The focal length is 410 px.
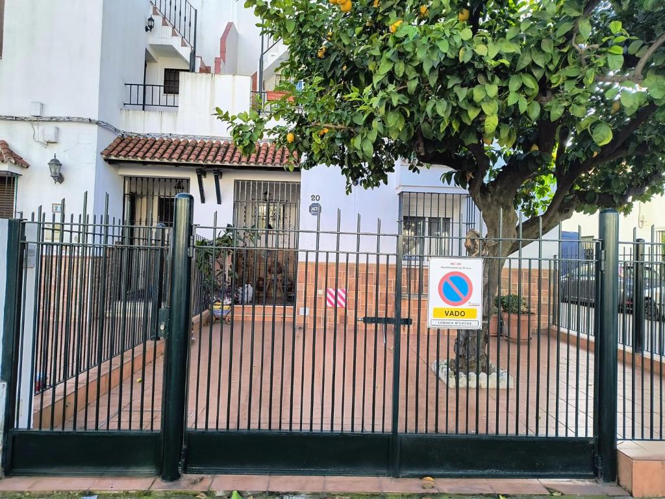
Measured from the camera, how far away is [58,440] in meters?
3.45

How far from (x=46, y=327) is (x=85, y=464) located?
124cm

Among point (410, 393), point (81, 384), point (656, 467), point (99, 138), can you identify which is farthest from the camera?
point (99, 138)

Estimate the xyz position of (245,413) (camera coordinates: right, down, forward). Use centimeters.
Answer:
(-101, 189, 473)

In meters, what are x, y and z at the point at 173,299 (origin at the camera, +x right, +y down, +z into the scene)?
(-1.35, 0.42, 3.48)

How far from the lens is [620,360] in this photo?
23.0 ft

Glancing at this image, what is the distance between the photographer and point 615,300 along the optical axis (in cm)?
367

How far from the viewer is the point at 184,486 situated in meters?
3.32

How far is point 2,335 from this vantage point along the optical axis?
3475 mm

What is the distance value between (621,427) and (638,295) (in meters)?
2.14

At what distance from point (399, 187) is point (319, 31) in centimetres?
475

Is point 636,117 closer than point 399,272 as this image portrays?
No

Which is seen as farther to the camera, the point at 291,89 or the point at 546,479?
the point at 291,89

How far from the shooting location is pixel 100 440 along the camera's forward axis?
345 cm

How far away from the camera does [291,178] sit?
1027cm

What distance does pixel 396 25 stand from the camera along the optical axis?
3.91 m

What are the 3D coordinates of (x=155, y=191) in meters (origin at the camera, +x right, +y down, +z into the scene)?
(-4.57, -1.49, 10.59)

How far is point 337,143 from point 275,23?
1.64m

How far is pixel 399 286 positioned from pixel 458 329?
0.76 m

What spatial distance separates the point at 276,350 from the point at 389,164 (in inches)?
143

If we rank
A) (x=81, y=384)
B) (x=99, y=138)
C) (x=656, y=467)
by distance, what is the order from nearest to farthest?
(x=656, y=467)
(x=81, y=384)
(x=99, y=138)

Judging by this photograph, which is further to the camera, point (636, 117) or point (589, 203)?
point (589, 203)

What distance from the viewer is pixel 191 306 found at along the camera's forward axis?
3584 mm
